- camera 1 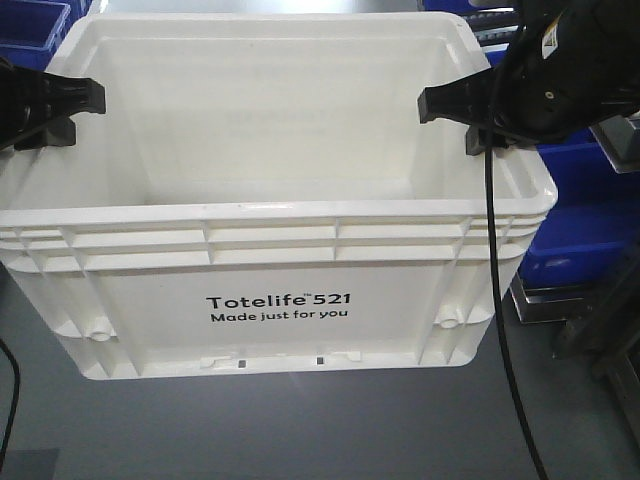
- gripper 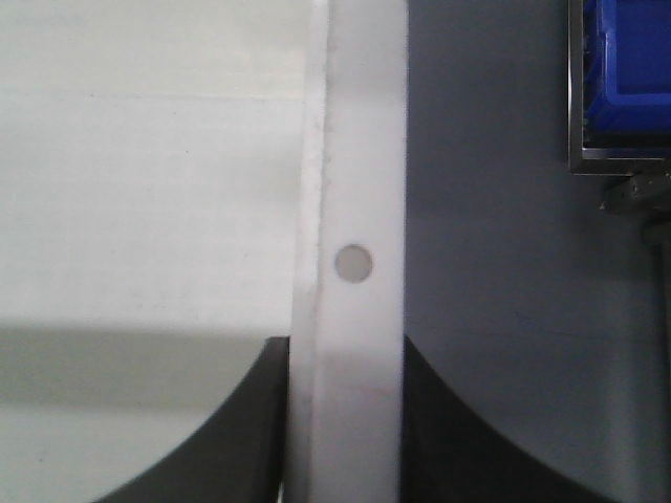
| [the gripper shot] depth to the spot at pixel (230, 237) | 29.6 cm |
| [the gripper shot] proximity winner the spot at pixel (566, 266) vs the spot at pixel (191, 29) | the spot at pixel (191, 29) |
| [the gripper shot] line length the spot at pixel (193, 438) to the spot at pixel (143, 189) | 25.6 cm |
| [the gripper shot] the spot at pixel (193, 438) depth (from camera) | 7.3 cm |
